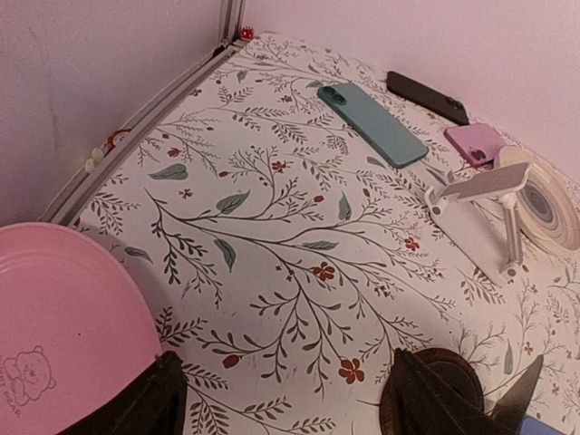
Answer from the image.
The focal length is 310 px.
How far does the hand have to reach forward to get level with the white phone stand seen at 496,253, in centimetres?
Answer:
16.6 cm.
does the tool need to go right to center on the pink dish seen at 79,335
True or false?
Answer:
False.
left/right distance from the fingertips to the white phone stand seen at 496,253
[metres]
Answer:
Right by 0.218 m.
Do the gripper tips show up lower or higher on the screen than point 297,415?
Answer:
Higher.
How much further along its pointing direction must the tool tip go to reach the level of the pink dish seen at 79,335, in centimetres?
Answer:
4.4 cm.
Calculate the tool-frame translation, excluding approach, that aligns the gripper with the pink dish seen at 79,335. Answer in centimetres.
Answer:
Left by 13.2 cm; down by 5.0 cm.
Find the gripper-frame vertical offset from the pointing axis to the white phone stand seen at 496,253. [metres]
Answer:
Down by 0.067 m.
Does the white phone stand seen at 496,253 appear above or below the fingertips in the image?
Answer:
Above.
